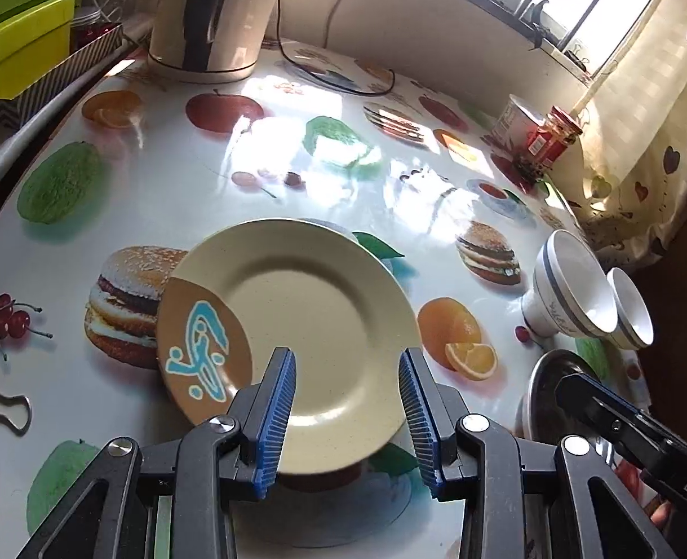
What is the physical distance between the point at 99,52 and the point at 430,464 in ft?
1.69

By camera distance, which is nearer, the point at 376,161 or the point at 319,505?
the point at 319,505

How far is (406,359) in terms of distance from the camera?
113 mm

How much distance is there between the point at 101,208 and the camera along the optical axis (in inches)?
7.96

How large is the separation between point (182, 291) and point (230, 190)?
11.9 cm

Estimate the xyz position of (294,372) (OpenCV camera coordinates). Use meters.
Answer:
(-0.018, 0.033, 0.120)

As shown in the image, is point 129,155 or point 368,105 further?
point 368,105

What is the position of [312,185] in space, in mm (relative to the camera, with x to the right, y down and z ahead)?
(-27, -82, 295)

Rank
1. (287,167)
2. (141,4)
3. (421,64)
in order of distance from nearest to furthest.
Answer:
(287,167), (141,4), (421,64)

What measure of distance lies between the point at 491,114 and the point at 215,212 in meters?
0.69

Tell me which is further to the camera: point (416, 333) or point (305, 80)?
point (305, 80)

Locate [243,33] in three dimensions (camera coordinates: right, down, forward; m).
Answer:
(-0.112, -0.273, 0.302)

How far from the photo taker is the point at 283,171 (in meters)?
0.29

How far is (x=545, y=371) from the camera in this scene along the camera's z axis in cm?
23.2

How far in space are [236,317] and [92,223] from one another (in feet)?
0.44

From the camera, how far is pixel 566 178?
0.63 m

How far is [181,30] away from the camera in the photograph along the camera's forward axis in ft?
0.87

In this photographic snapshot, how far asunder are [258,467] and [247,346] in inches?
4.30

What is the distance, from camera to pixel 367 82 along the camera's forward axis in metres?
0.49

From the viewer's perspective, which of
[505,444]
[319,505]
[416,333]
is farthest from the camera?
[416,333]

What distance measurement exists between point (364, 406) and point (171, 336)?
0.350ft

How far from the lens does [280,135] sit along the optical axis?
1.050ft

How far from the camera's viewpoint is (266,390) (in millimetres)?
95
